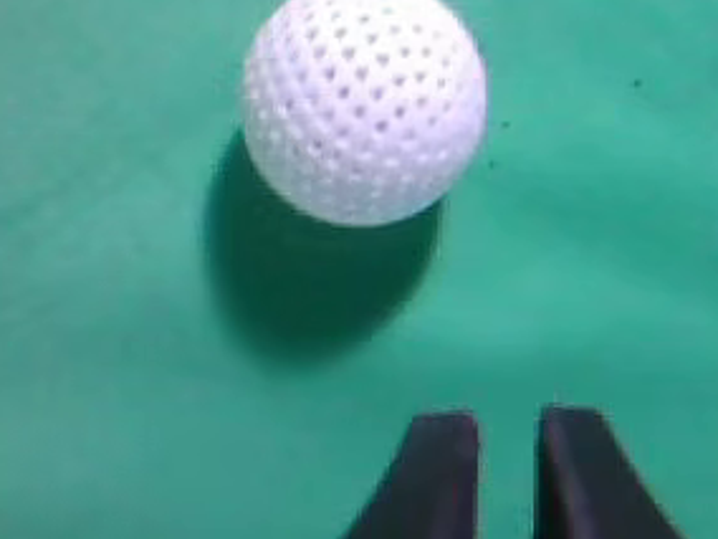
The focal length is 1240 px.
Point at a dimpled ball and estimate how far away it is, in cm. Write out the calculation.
Location: (367, 79)
Opposite edges: (243, 101), (486, 101)
Apparent size = 486 - 243 = 243 px
True size ≈ 3.6 cm
Depth = focal length * true size / apparent size = 1240 * 3.6 / 243 = 18.4 cm
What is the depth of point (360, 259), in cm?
21.3
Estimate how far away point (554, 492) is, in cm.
9.9
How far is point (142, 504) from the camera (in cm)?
20.4
